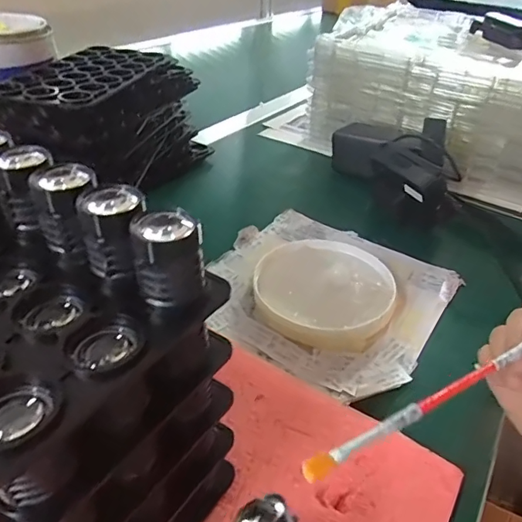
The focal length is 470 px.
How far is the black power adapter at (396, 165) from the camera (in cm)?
54.1
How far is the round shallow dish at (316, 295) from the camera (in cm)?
40.3
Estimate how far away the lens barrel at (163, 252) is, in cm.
16.7
